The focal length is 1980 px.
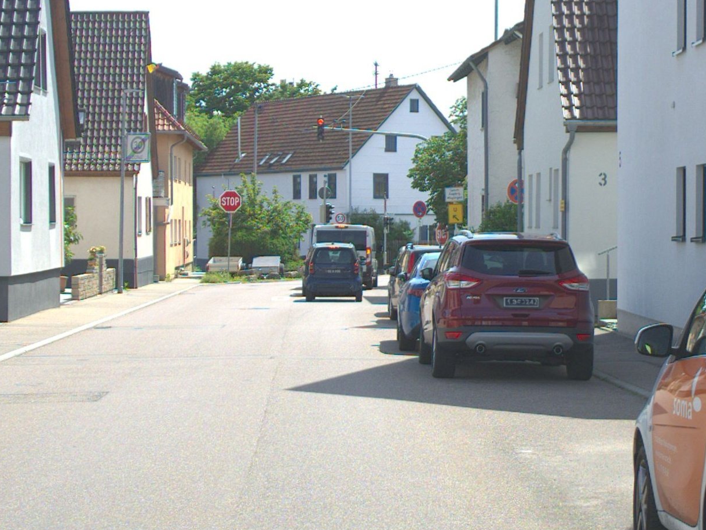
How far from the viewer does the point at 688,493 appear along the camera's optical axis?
8548 millimetres

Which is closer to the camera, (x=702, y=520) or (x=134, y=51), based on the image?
(x=702, y=520)

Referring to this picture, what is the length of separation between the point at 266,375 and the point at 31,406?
14.7ft

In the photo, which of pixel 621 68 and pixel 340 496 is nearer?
pixel 340 496

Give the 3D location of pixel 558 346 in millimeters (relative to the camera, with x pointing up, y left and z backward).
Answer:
(-898, -2277, -22037)

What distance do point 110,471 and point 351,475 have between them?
5.35 feet

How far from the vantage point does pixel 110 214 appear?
66430mm

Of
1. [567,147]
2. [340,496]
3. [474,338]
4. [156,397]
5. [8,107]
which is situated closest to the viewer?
[340,496]

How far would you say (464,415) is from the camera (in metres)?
17.7

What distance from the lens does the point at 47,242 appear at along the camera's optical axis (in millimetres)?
40463

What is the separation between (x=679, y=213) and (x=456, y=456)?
48.5 feet

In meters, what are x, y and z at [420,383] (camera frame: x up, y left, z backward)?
(-1.29, -0.74, -21.78)

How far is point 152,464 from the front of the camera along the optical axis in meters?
13.6

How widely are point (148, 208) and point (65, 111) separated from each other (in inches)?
909

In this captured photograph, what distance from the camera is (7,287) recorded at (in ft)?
125

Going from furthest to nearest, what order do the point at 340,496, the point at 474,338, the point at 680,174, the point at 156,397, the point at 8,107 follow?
the point at 8,107, the point at 680,174, the point at 474,338, the point at 156,397, the point at 340,496

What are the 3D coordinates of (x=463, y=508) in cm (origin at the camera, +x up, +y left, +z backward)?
(-139, -64, -1139)

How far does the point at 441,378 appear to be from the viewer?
2241 centimetres

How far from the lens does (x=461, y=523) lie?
424 inches

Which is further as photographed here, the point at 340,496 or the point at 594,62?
the point at 594,62

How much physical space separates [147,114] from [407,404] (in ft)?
163

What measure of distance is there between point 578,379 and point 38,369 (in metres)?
6.76

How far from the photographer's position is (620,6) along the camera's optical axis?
38.8m
